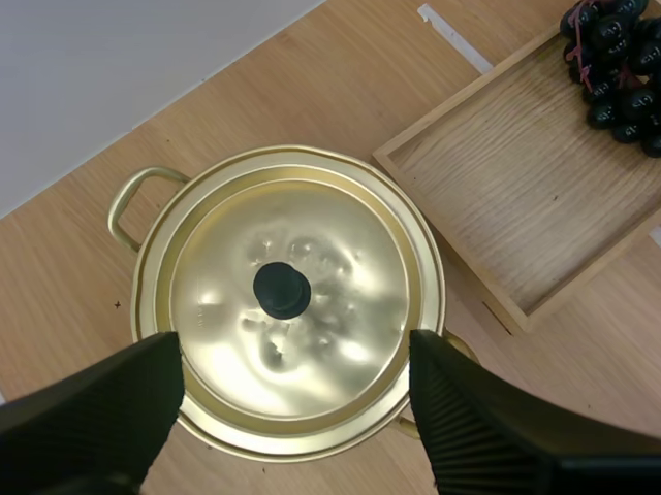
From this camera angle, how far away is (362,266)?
219 millimetres

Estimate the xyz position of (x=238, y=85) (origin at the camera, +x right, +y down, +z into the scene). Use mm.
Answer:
(-83, -134, 332)

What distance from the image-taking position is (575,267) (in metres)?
0.28

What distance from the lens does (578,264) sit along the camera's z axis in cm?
27.9

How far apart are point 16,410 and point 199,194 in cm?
17.4

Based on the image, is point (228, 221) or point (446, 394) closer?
point (446, 394)

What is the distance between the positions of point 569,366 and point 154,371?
0.27 meters

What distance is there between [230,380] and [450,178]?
0.670 feet

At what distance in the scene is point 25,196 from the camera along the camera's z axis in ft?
1.02

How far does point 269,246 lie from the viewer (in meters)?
0.22

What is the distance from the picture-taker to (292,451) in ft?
0.66

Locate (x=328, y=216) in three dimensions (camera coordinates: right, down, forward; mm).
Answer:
(-5, -17, 228)

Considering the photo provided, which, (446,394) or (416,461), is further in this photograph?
(416,461)

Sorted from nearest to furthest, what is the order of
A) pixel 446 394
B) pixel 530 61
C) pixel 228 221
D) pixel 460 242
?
1. pixel 446 394
2. pixel 228 221
3. pixel 460 242
4. pixel 530 61

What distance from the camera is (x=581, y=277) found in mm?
262

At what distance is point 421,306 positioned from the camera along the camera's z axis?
0.703 ft

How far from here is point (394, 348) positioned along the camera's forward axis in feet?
0.69

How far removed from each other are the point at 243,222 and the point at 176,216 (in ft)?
0.12

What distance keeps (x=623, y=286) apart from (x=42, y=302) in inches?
16.66

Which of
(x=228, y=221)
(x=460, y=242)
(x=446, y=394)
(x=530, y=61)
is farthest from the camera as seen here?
(x=530, y=61)

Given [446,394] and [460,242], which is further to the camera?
[460,242]

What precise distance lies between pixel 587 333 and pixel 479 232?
101 millimetres

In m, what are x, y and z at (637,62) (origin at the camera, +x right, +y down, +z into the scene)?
(0.204, -0.125, 0.270)
